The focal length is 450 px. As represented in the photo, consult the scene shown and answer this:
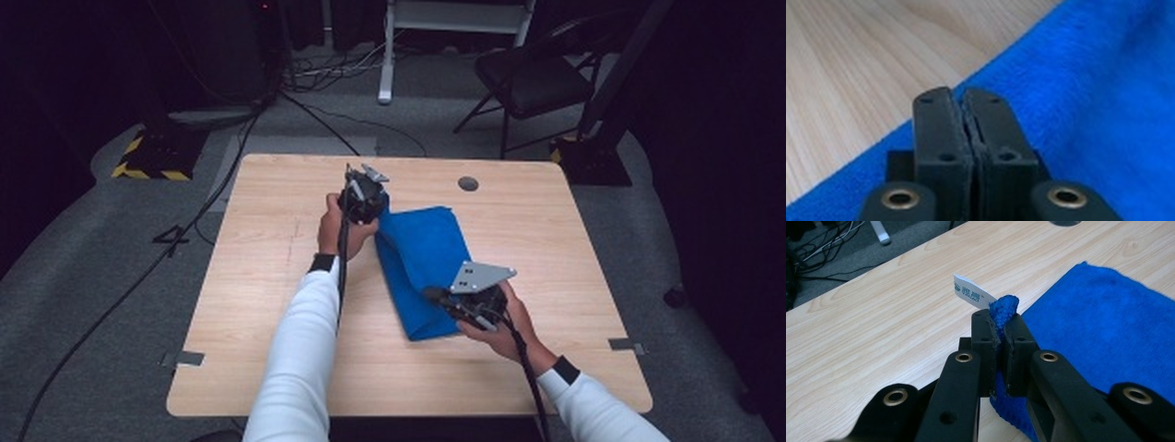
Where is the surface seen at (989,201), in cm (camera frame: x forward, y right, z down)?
(7.7, 0.1, 1.5)

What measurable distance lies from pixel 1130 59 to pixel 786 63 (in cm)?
19.2

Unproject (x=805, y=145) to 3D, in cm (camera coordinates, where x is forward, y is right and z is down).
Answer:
(19.3, -7.8, 1.6)

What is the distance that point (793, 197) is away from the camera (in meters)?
0.179

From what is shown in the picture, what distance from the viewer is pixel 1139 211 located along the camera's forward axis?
8.41 inches

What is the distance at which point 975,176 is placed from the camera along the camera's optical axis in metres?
0.081

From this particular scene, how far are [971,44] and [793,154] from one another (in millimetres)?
114

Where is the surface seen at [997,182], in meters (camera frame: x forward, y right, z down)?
(0.077, 0.003, 0.012)

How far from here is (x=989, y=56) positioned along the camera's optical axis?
25.0 cm

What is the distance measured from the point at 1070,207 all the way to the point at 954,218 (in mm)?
19

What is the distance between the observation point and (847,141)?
0.199m

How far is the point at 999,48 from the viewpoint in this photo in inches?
10.10

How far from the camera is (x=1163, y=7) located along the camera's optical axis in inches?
12.09

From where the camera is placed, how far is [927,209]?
2.60 inches

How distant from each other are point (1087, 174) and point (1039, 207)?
0.506 ft

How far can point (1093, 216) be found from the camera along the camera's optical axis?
0.223 feet

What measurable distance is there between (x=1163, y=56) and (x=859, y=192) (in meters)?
0.218
